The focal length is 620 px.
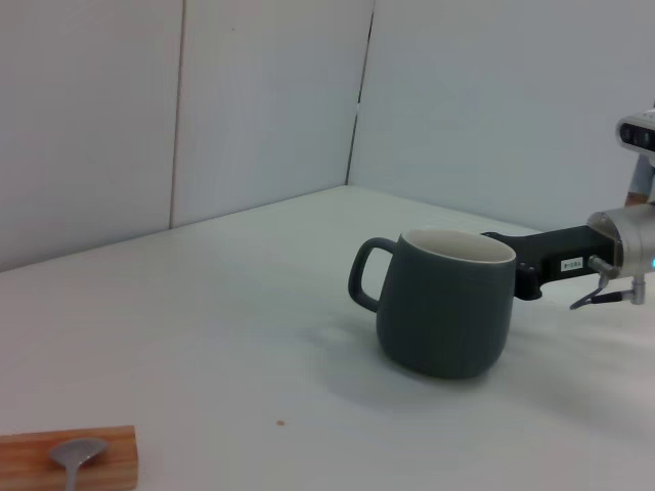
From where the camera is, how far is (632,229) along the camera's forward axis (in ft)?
1.557

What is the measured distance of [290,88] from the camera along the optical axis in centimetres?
80.5

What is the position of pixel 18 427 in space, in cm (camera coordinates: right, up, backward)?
(-15.7, -9.4, -32.8)

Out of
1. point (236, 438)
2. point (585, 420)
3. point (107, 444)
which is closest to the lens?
point (107, 444)

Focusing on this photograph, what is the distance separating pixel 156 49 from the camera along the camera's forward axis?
584 mm

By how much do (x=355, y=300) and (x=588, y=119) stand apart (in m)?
0.538

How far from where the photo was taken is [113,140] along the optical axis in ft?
1.869

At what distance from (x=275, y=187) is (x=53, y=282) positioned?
1.256 ft

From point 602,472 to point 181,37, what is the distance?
0.511 m

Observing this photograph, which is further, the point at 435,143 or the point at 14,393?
the point at 435,143

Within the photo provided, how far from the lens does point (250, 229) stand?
717mm

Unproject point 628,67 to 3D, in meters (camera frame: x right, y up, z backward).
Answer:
(0.403, 0.237, -0.824)

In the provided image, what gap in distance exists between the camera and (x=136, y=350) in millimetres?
420

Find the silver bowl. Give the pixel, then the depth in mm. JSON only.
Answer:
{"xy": [75, 452], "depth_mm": 282}

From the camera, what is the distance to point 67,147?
1.733 feet

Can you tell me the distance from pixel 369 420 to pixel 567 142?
64.1cm

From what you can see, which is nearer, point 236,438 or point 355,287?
point 236,438

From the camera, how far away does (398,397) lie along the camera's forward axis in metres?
0.407
